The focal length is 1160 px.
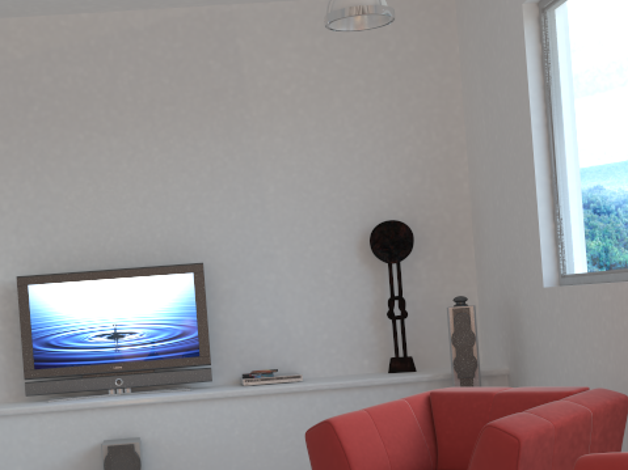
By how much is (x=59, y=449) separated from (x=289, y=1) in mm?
3748

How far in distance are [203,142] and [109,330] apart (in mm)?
1593

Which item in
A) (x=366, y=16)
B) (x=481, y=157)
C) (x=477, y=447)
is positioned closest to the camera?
(x=477, y=447)

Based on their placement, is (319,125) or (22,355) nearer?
(22,355)

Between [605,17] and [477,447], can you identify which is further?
[605,17]

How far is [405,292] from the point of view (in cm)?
889

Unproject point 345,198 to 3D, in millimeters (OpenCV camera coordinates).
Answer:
(233, -274, 8876)

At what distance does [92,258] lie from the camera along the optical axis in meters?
8.58

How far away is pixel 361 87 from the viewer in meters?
8.96

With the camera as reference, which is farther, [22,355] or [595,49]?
[22,355]

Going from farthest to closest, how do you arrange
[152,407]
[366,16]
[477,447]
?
1. [152,407]
2. [366,16]
3. [477,447]

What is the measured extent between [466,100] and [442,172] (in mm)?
563

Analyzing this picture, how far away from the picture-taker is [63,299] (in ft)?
27.2

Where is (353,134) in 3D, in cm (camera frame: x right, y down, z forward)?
(29, -76, 892)

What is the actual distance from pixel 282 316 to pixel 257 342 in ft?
0.89

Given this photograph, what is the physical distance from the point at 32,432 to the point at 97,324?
0.94 metres

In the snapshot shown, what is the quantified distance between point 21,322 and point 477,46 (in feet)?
12.6

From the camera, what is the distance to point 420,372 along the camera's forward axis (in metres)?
8.48

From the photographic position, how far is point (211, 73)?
8.80 metres

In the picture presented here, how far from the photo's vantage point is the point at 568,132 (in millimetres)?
7283

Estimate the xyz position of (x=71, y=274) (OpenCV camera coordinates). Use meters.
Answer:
(-1.75, 0.28, 8.31)

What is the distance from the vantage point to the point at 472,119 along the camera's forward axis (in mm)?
8828

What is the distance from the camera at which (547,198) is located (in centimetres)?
753
